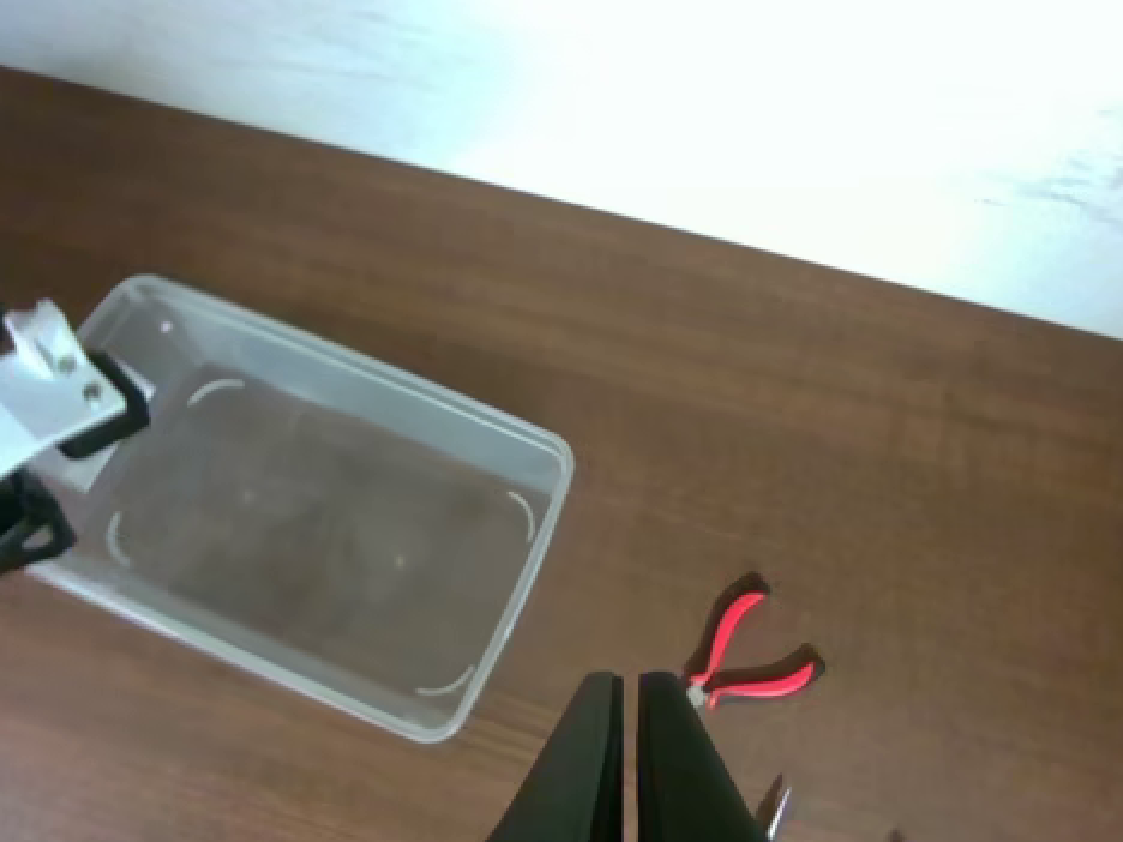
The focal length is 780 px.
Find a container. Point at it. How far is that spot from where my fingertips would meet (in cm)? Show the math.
Where the fingertips would meet: pixel (619, 710), depth: about 9.5 cm
Container: pixel (317, 519), depth: about 54.4 cm
Forward = object depth - fingertip depth = 54.4 - 9.5 = 44.9 cm
Right of the fingertips: about -21.2 cm
Down from the fingertips: about 3.2 cm
Straight-line distance = sqrt(forward^2 + right^2 + down^2) = sqrt(44.9^2 + (-21.2)^2 + 3.2^2) = 49.8 cm
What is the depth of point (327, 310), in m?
0.60
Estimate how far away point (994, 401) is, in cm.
60.8
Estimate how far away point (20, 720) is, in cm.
48.7
